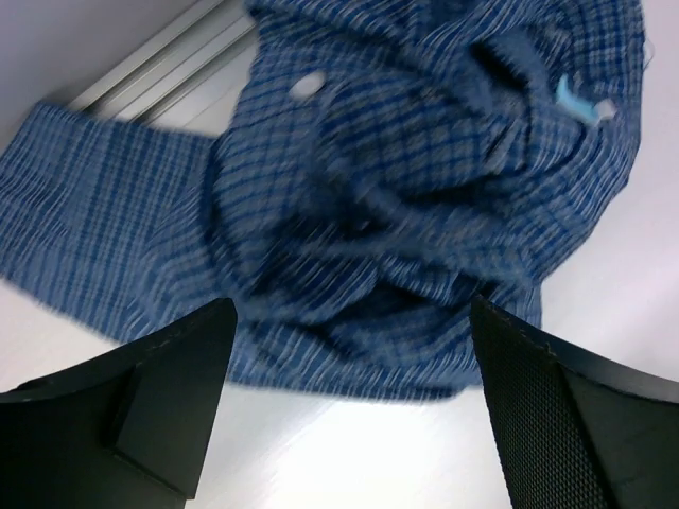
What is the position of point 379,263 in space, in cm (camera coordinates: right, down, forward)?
(1.6, 0.4, 19.5)

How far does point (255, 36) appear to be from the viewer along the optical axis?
0.268 m

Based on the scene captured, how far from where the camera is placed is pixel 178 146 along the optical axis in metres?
0.263

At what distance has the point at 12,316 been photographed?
10.67 inches

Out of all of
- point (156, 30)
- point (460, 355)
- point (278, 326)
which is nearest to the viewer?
point (278, 326)

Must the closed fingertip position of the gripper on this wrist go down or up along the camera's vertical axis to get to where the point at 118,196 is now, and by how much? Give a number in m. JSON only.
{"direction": "up", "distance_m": 0.056}

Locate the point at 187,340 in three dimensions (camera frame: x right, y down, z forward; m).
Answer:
(-0.041, 0.022, 0.108)

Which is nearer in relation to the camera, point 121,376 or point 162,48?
point 121,376

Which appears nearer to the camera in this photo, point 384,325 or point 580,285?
point 384,325

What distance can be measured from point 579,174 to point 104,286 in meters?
0.284

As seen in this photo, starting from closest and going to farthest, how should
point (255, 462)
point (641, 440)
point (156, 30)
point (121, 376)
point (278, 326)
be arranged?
point (641, 440)
point (121, 376)
point (278, 326)
point (156, 30)
point (255, 462)

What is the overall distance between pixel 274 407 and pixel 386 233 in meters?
0.166

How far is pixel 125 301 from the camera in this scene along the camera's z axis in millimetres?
271

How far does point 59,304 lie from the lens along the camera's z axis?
267mm

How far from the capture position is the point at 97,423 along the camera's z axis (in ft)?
0.232

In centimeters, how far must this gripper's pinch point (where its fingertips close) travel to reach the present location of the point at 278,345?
5.3

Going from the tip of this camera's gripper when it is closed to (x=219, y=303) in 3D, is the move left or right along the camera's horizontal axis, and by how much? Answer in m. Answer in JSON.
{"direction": "left", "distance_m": 0.043}

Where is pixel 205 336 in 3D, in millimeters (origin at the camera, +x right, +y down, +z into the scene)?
(-41, 24, 120)

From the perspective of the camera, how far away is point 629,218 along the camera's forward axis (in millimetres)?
291

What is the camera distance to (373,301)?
8.10 inches

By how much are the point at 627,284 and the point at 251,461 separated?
29.8 cm

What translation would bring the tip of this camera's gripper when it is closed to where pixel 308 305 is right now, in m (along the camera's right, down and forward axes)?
(-0.017, 0.004, 0.037)

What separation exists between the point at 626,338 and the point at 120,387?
0.335m

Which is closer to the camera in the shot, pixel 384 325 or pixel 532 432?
pixel 532 432

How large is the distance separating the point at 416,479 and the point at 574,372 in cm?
26.3

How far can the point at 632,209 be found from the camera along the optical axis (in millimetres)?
290
